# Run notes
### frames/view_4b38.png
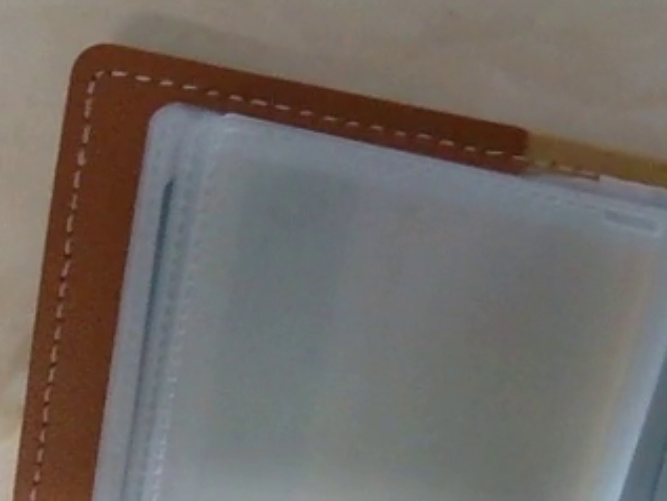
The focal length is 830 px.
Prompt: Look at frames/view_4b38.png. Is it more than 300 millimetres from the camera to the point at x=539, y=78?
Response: no

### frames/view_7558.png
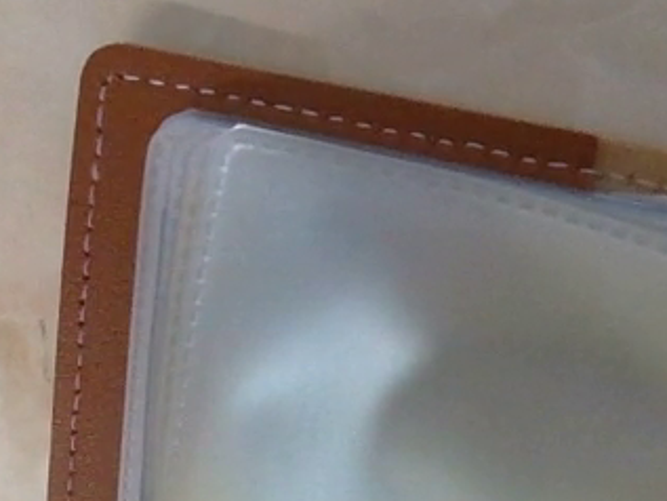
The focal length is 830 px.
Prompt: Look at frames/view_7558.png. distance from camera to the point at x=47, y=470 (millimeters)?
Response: 122 millimetres

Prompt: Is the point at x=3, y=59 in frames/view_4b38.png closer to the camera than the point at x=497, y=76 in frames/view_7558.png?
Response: no

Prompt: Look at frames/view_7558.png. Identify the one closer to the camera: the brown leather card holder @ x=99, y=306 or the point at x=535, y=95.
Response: the point at x=535, y=95

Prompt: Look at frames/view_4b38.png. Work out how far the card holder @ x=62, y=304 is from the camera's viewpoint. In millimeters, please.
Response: 112 millimetres

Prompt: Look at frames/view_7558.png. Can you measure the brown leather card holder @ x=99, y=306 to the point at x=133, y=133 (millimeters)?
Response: 23 millimetres

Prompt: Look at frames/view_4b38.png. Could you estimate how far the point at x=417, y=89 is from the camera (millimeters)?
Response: 107 millimetres

